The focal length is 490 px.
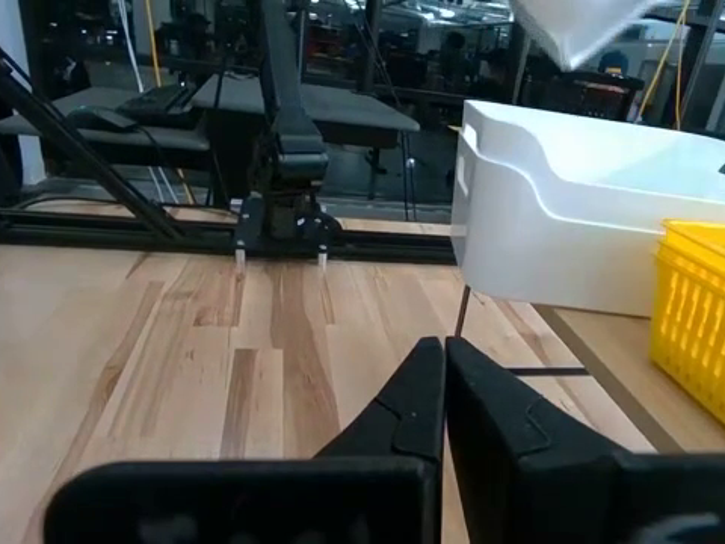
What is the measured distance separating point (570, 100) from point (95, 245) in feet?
7.49

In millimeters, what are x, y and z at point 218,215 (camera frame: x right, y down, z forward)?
(-222, -88, 785)

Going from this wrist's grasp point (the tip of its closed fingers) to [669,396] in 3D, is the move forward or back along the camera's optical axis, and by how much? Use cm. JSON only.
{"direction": "forward", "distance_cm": 10.7}

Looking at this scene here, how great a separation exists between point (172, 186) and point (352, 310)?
0.60 metres

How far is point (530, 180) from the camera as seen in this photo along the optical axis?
0.26m

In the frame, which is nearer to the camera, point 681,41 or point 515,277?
point 515,277

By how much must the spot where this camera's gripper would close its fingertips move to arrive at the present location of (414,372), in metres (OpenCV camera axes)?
(-0.010, -0.002, -0.024)

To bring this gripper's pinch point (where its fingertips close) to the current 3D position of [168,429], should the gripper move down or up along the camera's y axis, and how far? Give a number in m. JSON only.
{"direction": "down", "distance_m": 0.098}

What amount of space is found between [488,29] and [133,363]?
136.13 inches

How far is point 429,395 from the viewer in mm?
75

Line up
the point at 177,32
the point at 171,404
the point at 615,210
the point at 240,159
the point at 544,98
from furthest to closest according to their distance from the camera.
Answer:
the point at 177,32
the point at 544,98
the point at 240,159
the point at 171,404
the point at 615,210

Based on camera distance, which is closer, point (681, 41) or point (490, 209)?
point (490, 209)

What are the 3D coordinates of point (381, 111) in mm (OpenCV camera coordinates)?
(49, -393, 1201)

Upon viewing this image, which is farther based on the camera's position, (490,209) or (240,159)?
(240,159)

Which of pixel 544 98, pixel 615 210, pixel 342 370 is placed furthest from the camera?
pixel 544 98

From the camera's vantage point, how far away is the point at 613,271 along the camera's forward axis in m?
0.27

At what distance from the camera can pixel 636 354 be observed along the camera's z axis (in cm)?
24.7

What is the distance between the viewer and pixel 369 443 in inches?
2.41

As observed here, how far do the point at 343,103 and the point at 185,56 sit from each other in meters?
2.43

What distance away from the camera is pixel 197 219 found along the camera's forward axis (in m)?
0.77

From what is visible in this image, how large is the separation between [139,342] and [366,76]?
1.30 metres

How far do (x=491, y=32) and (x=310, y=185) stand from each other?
316.1 cm

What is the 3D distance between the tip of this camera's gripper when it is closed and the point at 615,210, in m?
0.19

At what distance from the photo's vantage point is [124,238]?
0.65 m

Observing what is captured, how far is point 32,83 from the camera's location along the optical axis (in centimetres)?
59.1

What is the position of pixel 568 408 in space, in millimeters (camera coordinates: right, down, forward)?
(192, 127, 440)

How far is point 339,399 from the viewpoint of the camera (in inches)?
16.68
